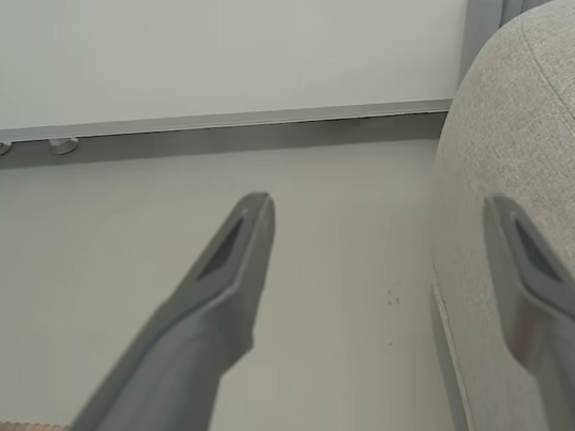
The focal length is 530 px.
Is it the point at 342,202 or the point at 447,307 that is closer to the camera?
the point at 447,307

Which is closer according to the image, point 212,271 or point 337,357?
point 212,271

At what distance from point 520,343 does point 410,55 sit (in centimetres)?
57.8

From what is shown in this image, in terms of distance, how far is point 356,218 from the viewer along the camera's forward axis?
0.635 meters

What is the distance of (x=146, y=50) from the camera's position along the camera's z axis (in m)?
0.616

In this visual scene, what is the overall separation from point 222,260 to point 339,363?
17.51 inches

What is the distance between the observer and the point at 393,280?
1.865 feet

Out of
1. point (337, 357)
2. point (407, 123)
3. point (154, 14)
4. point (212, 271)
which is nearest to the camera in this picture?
point (212, 271)

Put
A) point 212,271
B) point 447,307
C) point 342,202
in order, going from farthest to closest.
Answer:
point 342,202, point 447,307, point 212,271

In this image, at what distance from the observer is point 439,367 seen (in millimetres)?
497

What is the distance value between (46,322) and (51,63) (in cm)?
29.1

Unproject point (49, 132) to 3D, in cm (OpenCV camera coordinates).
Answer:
(-30.1, -10.8, 70.6)

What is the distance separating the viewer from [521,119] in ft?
0.871

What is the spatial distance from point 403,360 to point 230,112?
36.8 centimetres

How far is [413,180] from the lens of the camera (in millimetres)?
665

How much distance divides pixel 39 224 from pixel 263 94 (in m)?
0.321

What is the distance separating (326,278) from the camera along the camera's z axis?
0.582 meters

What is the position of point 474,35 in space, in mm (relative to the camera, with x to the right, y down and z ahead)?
(219, -211, 577)

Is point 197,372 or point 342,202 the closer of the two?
point 197,372

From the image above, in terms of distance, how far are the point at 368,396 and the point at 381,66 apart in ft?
1.228

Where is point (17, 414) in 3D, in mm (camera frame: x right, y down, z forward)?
(-244, 181, 528)

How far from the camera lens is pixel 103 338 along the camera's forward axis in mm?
572

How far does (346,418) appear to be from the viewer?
48.0cm
